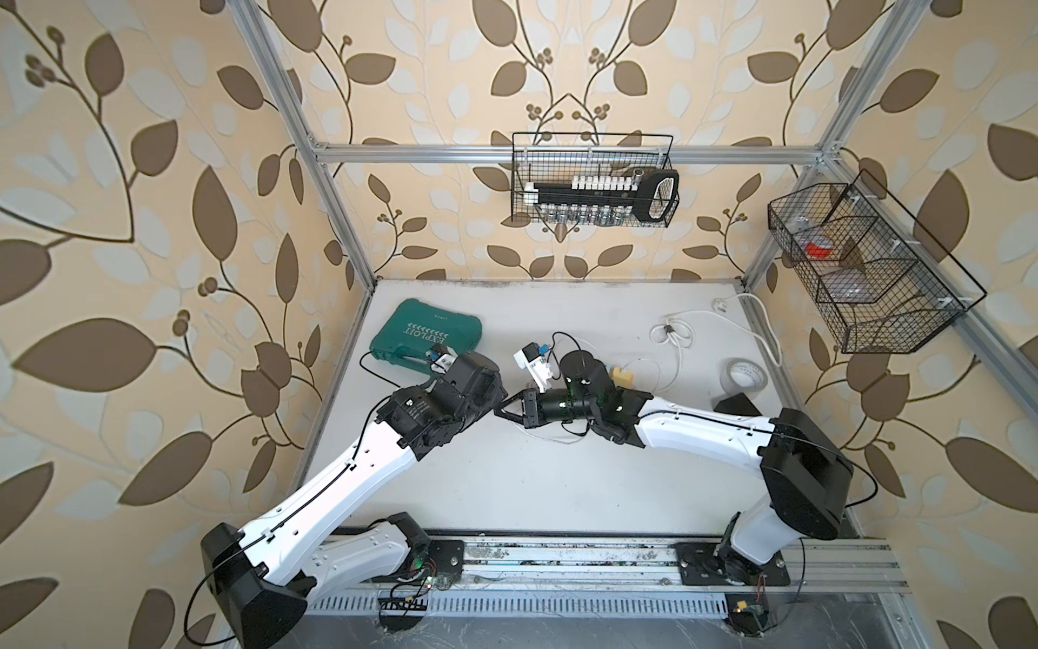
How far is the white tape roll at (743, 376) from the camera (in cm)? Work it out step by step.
Endpoints: (719, 373), (767, 379)
Physical span ≈ 11.4 cm
Span in pixels = √((767 − 719)² + (379 − 373)²) = 48 px
Focal length ≈ 400 px
Distance = focal length × physical span / span in pixels = 400 × 11.4 / 48 = 95.0 cm
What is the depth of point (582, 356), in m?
0.640
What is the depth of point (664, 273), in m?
1.240
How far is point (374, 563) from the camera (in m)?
0.579
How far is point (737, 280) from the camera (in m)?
1.256
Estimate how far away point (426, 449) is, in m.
0.493
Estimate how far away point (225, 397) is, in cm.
70.7
